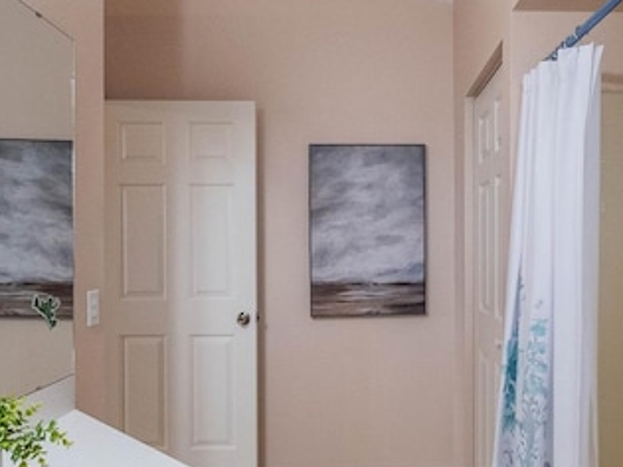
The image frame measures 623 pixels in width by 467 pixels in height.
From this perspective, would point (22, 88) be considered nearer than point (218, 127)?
Yes

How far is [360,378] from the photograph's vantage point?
8.79 feet

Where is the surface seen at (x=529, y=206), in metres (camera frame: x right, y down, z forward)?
(0.65, -0.08, 1.45)

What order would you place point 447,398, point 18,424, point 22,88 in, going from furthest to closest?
point 447,398 > point 22,88 > point 18,424

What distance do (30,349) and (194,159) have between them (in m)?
1.44

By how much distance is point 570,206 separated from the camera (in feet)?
4.15

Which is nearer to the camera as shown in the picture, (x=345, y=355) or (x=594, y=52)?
(x=594, y=52)

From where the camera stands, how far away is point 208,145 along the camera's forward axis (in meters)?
2.69

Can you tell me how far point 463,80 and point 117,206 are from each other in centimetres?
182

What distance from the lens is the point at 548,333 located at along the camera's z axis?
1309 millimetres

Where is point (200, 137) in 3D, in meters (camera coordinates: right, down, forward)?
(-0.52, -0.47, 2.69)

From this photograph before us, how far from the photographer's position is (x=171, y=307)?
2.69 metres

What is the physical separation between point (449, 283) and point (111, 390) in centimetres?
180

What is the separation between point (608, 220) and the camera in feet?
5.51

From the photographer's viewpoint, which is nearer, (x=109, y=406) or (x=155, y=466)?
(x=155, y=466)

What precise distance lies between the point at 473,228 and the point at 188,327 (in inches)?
59.4

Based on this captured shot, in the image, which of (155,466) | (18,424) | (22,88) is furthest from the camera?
(22,88)

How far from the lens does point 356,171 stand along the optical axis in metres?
2.68

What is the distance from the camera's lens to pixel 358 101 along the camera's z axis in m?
2.74

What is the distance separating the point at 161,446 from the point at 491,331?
1.74 m

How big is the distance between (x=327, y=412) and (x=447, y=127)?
1648 mm

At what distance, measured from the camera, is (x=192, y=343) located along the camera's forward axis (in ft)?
8.79

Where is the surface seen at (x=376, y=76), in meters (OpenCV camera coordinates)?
(0.37, -0.82, 2.73)
